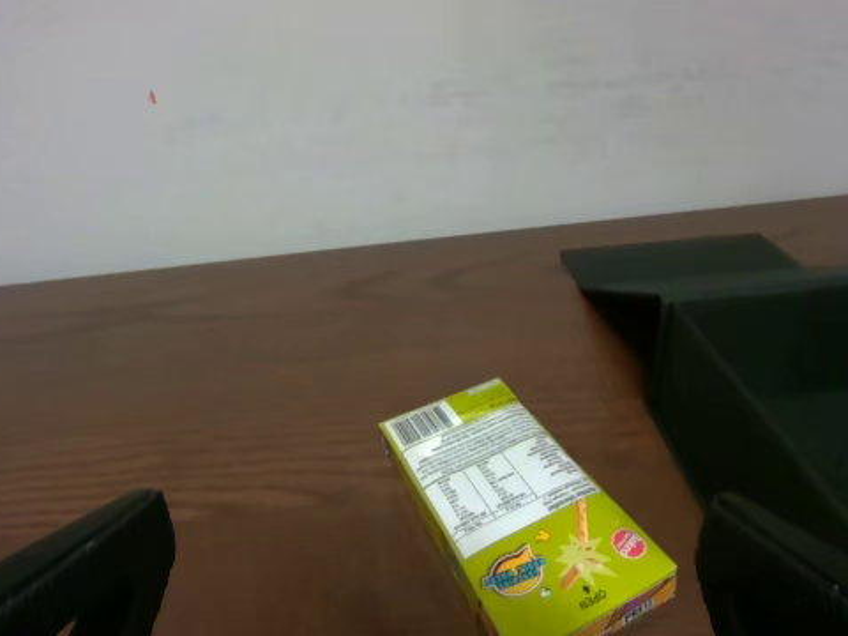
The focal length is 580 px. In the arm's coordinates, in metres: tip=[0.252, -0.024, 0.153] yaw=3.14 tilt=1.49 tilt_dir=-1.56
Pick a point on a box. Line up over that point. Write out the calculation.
Box: pixel (560, 567)
Spot straight below the gripper: below the picture
Offset right in the picture ≈ 0.046 m
Offset up in the picture ≈ 0.089 m
Picture right, in the arm's axes = (cos(yaw), sin(yaw)) = (cos(3.14), sin(3.14)) = (-1.000, 0.002)
Picture up, in the arm's axes = (-sin(yaw), cos(yaw)) = (-0.002, -1.000)
Move = offset right * picture right + offset up * picture up = 0.046 * (-1.000, 0.002) + 0.089 * (-0.002, -1.000) = (-0.046, -0.089) m
New position = tip + move = (0.252, -0.024) + (-0.046, -0.089) = (0.206, -0.113) m
Length of the move = sqrt((-0.046)^2 + (-0.089)^2) = 0.100 m
Lined up before the move (within 0.02 m)? 0.100 >= 0.02, so no
